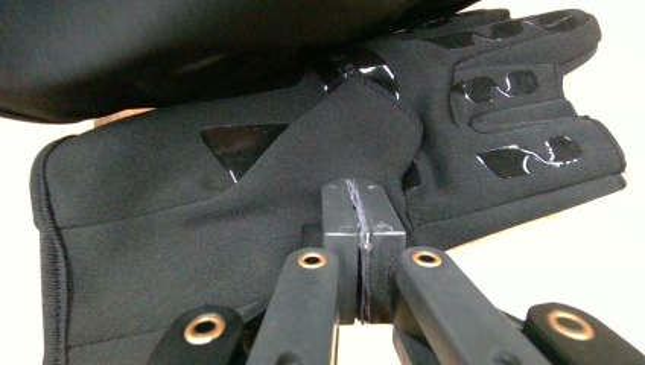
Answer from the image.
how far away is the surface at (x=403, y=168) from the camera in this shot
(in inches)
4.9 inches
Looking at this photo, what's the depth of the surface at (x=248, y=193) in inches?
4.6 inches
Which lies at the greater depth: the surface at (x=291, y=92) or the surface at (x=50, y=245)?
The surface at (x=291, y=92)
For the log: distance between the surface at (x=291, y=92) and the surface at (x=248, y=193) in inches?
2.0 inches
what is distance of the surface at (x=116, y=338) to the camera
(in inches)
4.0 inches
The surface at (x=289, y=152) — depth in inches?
4.8 inches
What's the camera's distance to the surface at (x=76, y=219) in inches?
4.4 inches
